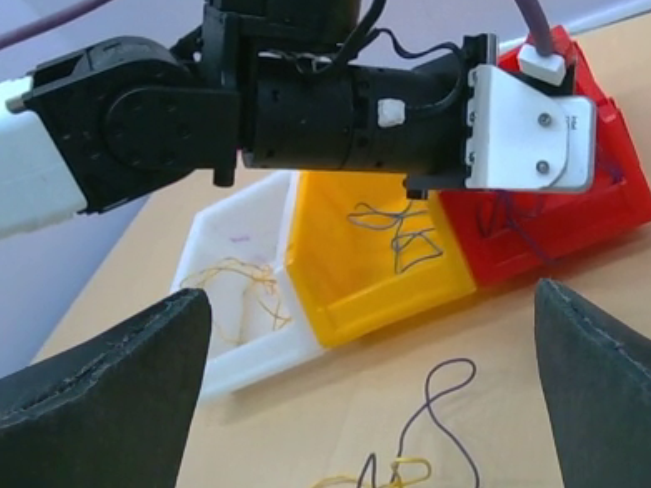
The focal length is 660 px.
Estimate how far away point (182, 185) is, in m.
0.896
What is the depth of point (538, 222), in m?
0.411
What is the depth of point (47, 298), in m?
0.845
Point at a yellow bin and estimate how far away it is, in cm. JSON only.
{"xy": [377, 260], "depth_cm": 54.0}
